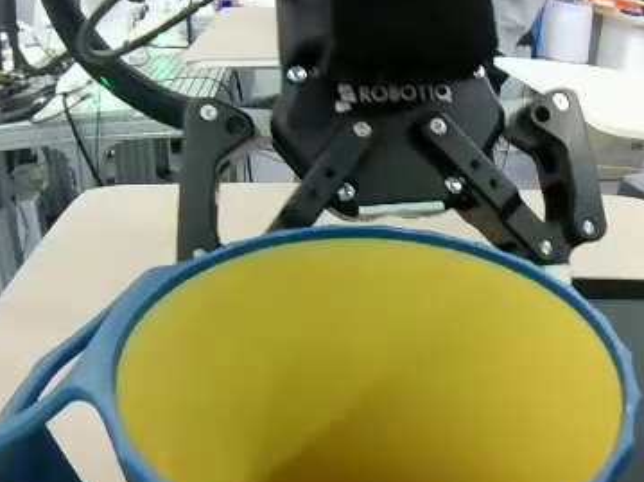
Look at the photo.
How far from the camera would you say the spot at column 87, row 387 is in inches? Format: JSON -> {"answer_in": 3.4}
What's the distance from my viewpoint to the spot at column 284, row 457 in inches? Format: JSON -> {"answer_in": 5.5}
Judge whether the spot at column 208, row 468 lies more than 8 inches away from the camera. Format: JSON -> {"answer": false}
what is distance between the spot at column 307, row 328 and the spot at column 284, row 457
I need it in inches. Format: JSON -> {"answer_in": 1.3}
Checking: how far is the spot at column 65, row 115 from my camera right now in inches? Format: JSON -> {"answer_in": 57.2}
